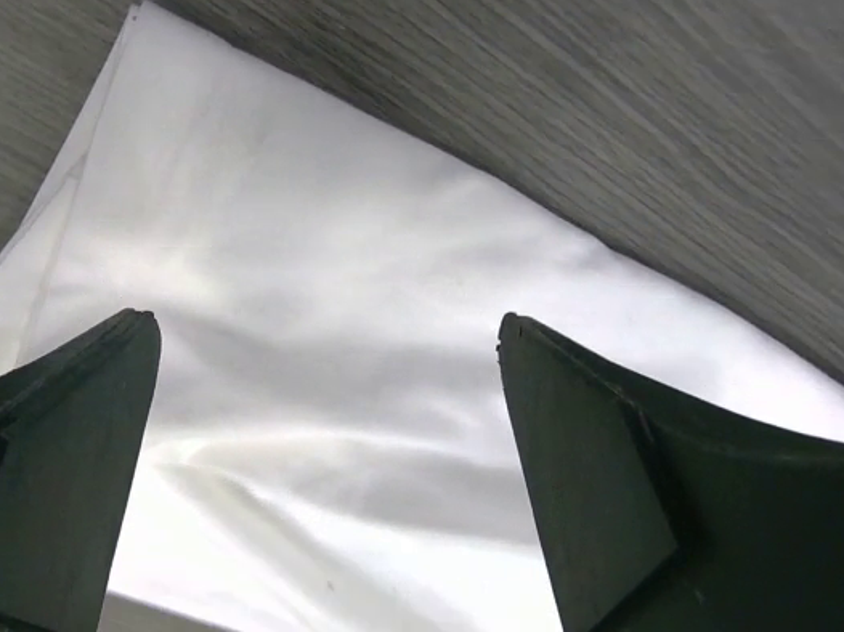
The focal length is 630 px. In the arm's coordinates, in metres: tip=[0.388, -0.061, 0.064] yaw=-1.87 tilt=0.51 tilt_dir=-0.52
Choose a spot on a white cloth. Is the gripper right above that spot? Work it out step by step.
White cloth: at (328, 270)
Spot straight below the gripper: (309, 250)
Error right in the picture ~ 0.005 m
Error up in the picture ~ -0.007 m
Picture right, in the arm's axes = (cos(yaw), sin(yaw)) = (cos(-1.87), sin(-1.87)) = (-0.295, -0.956)
Picture up, in the arm's axes = (-sin(yaw), cos(yaw)) = (0.956, -0.295)
Move = error right * picture right + error up * picture up = 0.005 * (-0.295, -0.956) + (-0.007) * (0.956, -0.295) = (-0.008, -0.003) m
New position = tip + move = (0.388, -0.061) + (-0.008, -0.003) = (0.380, -0.064) m
Length of the move = sqrt((-0.008)**2 + (-0.003)**2) = 0.009 m
Lined up (within 0.02 m)? 0.009 < 0.02, so yes
